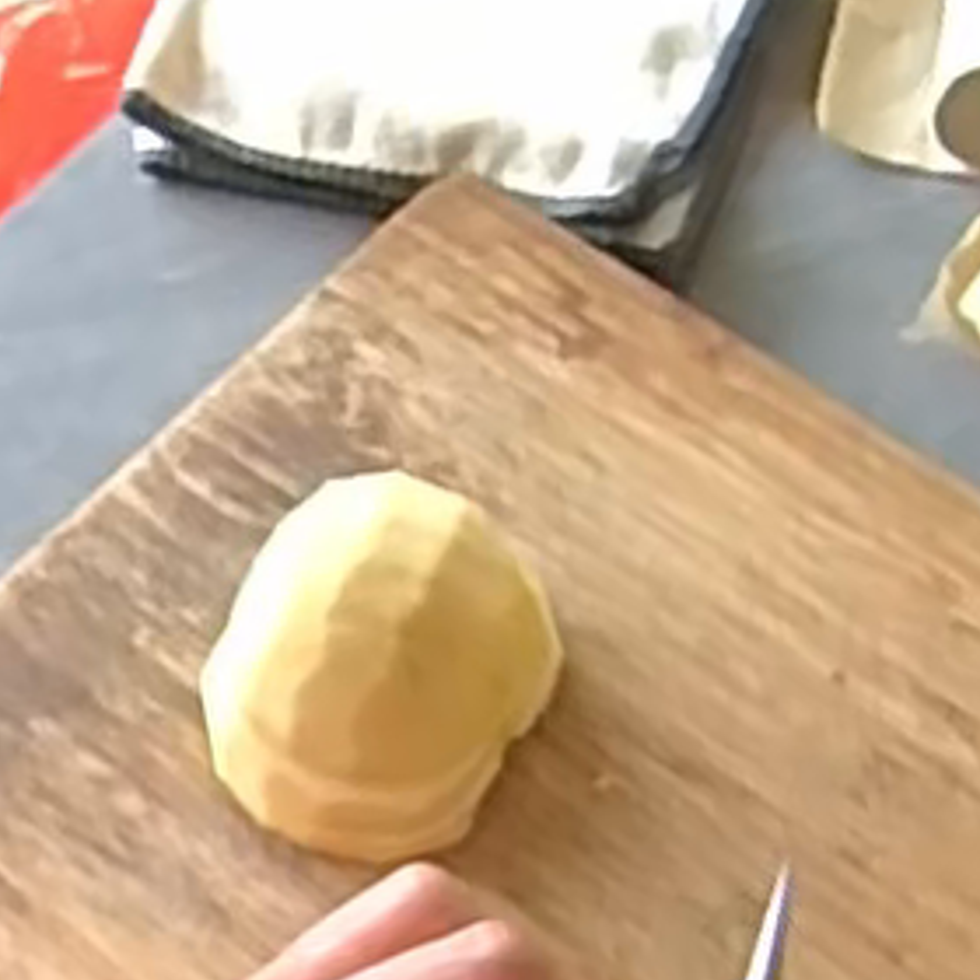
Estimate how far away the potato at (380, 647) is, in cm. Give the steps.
Edge pixels: (475, 503), (268, 834)
True span ≈ 7.7 cm
Span in pixels = sqrt((475 - 268)^2 + (834 - 503)^2) = 390 px
Focal length ≈ 2220 px
Depth = focal length * true span / span in pixels = 2220 * 7.7 / 390 = 43.8 cm
